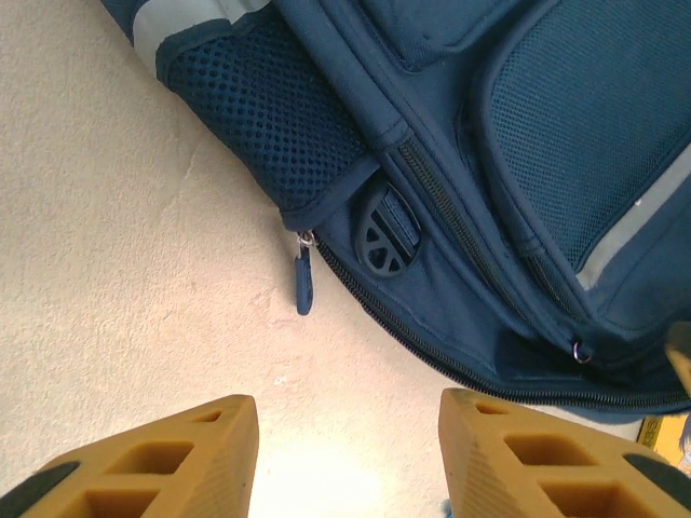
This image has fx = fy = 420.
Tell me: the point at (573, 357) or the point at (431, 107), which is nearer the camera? point at (431, 107)
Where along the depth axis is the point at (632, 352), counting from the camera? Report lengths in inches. 7.7
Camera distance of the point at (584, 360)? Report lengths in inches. 7.7
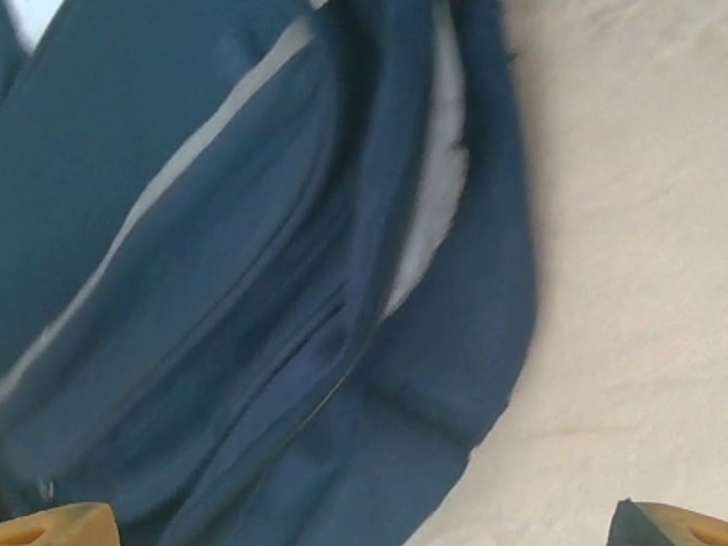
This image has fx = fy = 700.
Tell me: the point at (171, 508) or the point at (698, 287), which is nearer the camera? point at (698, 287)
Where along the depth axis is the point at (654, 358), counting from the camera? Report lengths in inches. 9.0
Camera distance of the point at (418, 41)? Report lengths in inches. 8.0
